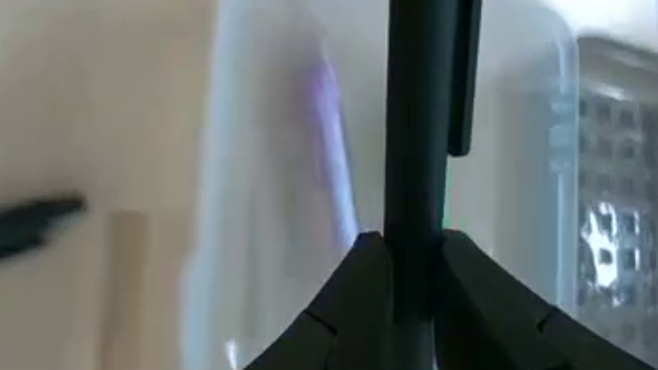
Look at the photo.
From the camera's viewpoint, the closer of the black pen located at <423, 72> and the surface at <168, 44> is the black pen located at <423, 72>.
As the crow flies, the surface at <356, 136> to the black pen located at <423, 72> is 14 cm.
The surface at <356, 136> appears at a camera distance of 23 cm.
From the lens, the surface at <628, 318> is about 28 cm away.
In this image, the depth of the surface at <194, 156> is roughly 20 cm.
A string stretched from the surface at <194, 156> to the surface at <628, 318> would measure 21 cm.
